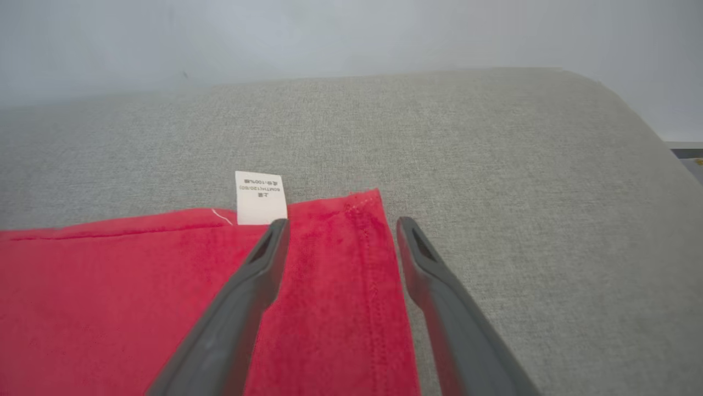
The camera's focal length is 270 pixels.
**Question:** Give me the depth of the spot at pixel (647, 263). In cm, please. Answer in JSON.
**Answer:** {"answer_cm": 13.6}

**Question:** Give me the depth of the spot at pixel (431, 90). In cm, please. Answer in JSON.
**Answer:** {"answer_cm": 20.8}

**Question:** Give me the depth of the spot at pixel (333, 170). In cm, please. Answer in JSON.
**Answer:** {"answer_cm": 15.3}

